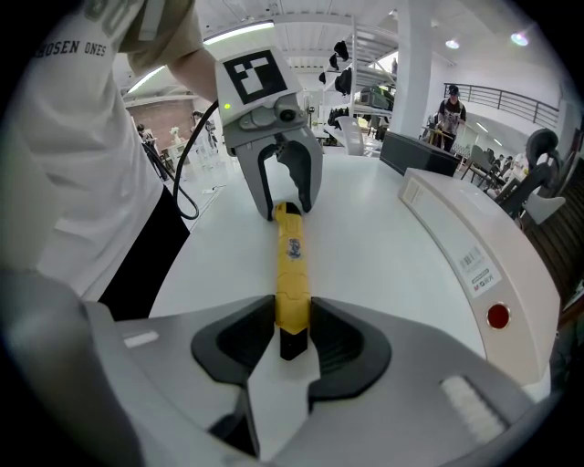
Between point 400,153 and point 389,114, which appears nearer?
point 400,153

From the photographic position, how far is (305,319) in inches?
3.79

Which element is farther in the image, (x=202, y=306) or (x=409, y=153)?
(x=409, y=153)

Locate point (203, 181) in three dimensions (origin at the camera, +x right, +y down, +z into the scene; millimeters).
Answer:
(-1694, -870, 2180)

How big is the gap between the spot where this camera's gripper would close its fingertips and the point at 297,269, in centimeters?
2.2

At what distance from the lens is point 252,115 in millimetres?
121

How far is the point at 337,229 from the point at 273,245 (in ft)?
0.274

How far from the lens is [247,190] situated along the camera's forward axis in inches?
9.96

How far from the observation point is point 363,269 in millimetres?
130

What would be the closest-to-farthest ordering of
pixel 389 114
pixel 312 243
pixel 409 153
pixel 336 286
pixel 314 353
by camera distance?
pixel 314 353 → pixel 336 286 → pixel 312 243 → pixel 409 153 → pixel 389 114

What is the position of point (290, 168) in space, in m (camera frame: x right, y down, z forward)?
(-0.008, -0.098, 0.209)

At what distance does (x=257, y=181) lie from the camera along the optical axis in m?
0.158

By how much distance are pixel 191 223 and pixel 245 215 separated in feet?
5.393

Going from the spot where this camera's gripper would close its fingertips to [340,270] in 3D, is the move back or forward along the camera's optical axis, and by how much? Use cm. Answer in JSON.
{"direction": "forward", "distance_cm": 2.5}

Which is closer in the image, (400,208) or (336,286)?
(336,286)

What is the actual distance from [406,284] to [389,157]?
0.399m

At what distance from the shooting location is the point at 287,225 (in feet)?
0.464

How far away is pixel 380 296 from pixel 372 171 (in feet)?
1.046

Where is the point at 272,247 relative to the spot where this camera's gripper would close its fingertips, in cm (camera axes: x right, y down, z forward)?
(-2.0, -3.2, 4.9)

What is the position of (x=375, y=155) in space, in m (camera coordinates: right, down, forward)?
(0.848, -0.787, 1.242)

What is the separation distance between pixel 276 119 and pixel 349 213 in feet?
0.514

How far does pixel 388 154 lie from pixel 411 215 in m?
0.278

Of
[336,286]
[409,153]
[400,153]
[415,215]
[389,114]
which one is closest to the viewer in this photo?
[336,286]

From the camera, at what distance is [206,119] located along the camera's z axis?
0.123m

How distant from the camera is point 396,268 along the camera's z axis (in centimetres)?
12.6

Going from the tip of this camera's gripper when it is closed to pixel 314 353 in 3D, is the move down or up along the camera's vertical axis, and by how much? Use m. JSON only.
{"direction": "down", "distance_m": 0.048}

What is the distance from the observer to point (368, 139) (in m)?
1.597
